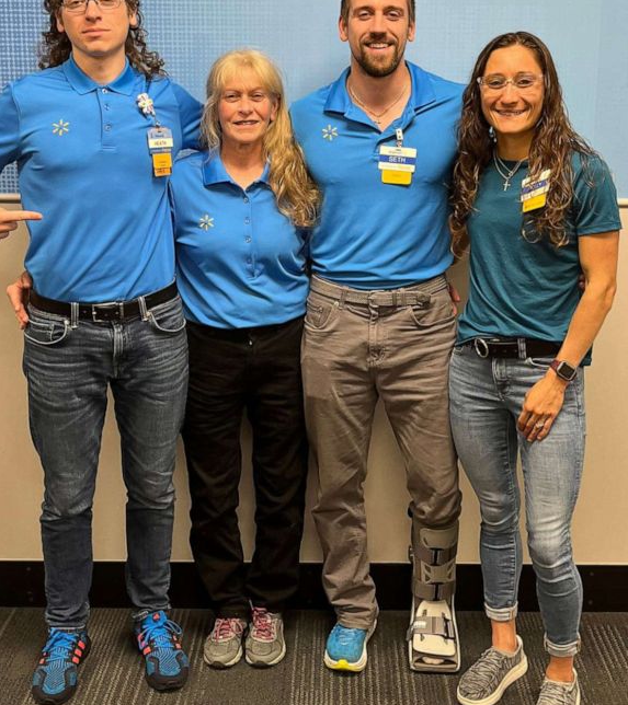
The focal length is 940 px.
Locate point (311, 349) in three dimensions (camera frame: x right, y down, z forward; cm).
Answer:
(-1, -1, 235)

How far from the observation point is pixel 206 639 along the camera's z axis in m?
2.55

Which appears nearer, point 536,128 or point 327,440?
point 536,128

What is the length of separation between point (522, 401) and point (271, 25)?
45.6 inches

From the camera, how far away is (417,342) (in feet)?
7.59

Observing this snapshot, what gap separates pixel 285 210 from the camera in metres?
2.26

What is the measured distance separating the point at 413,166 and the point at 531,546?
36.2 inches

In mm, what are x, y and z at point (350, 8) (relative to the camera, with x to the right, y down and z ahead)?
(83, -802, 2196)

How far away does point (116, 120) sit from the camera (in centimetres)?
214

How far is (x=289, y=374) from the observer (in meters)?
2.39

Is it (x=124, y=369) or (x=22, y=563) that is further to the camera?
(x=22, y=563)

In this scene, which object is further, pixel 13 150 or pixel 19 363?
pixel 19 363

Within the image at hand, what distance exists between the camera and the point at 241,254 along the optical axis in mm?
2267

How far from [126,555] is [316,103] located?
1376mm

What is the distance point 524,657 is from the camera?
2449mm

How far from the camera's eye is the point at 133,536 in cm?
247

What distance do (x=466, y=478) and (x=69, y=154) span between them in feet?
4.59

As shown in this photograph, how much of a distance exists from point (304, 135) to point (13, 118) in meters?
0.69

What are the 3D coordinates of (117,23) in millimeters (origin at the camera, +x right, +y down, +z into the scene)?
(-445, -746, 2115)

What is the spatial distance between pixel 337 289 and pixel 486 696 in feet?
3.46

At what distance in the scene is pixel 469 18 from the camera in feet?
7.97
